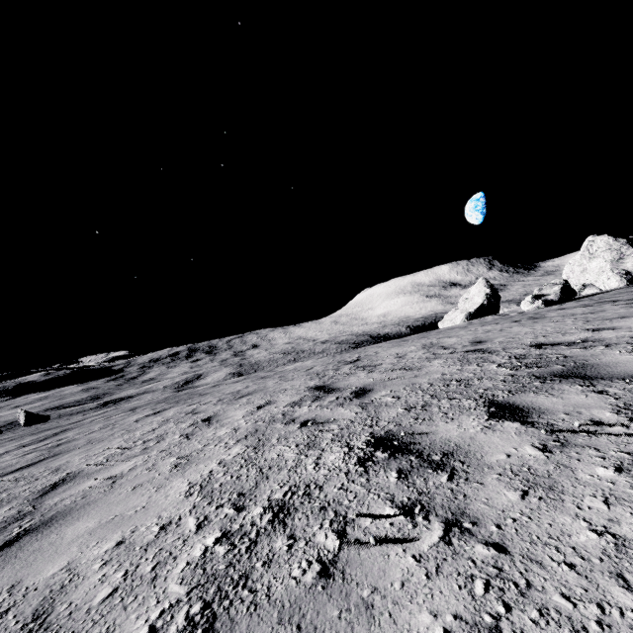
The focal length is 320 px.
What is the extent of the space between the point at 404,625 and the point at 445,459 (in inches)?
44.6

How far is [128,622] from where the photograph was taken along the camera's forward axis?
4.49 feet

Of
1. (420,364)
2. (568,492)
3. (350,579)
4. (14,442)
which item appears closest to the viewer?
(350,579)

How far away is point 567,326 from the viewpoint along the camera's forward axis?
6.34 meters

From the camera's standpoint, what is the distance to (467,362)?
5129 mm

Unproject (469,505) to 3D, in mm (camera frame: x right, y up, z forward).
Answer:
(750, -930, 1554)

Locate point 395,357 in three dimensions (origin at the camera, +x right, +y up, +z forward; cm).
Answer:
(212, -111, 854)

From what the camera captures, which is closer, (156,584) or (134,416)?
(156,584)

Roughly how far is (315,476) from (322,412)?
1.73 metres

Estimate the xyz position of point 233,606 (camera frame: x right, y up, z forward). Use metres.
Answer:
(-0.34, -1.21, 1.32)

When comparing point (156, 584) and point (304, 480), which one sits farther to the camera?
point (304, 480)

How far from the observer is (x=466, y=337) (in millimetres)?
8945

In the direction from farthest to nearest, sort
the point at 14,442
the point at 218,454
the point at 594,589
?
the point at 14,442
the point at 218,454
the point at 594,589

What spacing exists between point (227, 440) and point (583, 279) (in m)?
36.7

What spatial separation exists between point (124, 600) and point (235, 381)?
14413mm

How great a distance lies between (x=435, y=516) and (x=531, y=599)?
20.6 inches

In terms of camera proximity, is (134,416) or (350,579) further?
(134,416)

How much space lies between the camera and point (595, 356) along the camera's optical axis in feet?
12.2

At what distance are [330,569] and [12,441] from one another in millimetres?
14553

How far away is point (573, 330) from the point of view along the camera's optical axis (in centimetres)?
574

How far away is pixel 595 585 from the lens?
3.37 feet

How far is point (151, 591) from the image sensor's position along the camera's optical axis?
1.52 m

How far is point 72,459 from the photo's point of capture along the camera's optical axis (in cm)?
512
